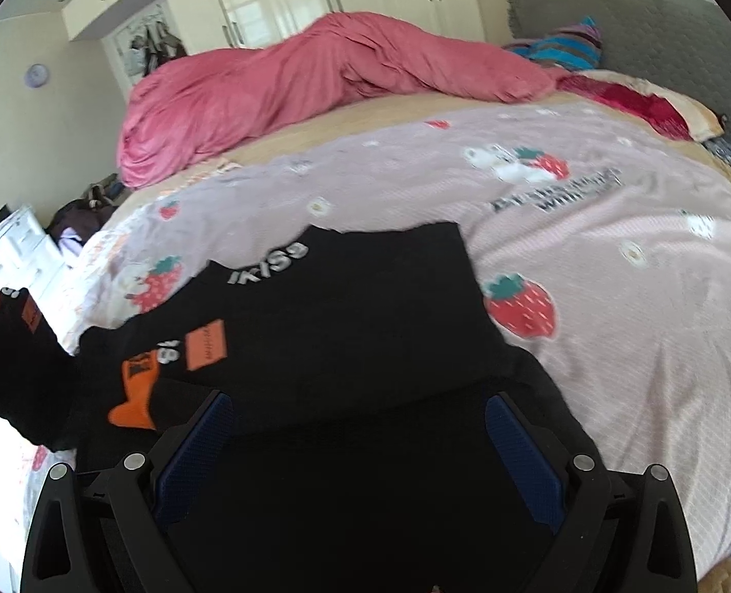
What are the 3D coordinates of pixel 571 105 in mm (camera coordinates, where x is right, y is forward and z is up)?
(555, 594, 521)

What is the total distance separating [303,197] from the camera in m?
0.434

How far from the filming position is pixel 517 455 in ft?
0.262

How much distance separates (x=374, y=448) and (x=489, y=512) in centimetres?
7.6

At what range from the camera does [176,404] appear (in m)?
0.202

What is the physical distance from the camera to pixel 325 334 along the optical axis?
239 millimetres

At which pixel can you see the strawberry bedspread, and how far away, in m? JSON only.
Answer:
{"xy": [618, 289], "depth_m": 0.208}

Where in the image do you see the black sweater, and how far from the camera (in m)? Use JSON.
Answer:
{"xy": [351, 330], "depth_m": 0.236}

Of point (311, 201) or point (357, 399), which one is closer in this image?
point (357, 399)

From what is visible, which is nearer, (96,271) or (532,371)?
(532,371)

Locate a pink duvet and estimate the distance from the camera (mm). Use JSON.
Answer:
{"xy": [310, 74], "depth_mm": 885}

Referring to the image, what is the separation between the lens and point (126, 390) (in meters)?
0.232

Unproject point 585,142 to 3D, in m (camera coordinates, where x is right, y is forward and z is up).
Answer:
(0.401, 0.419, 0.286)

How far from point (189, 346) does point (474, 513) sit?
0.274 meters

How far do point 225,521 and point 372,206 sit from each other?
34.8cm

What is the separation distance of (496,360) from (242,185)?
1.740 feet

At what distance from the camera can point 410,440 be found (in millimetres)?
167

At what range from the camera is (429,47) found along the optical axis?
825mm

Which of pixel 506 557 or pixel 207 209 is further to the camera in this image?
pixel 207 209

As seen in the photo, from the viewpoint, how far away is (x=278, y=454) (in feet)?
0.578

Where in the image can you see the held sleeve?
(13,360)
